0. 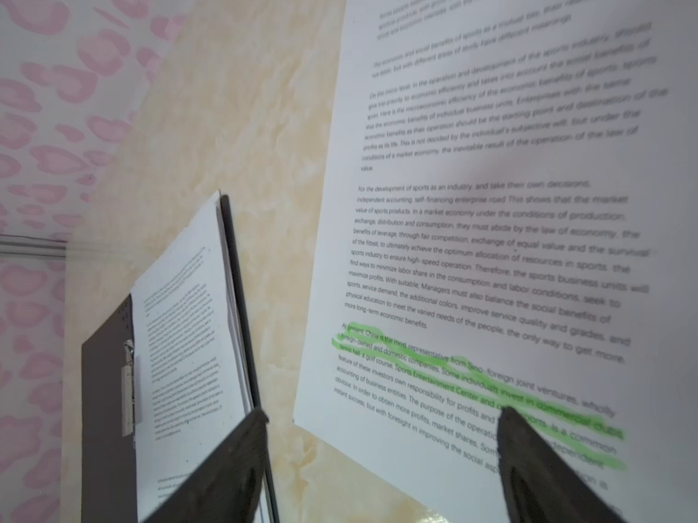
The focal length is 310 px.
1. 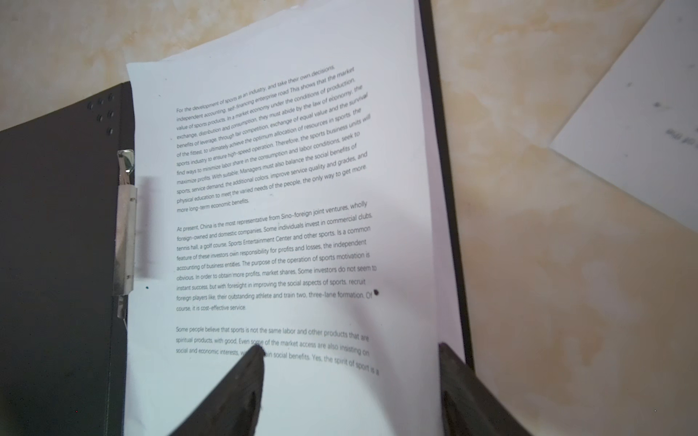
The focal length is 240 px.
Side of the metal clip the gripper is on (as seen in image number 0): right
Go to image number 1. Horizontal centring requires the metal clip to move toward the right.
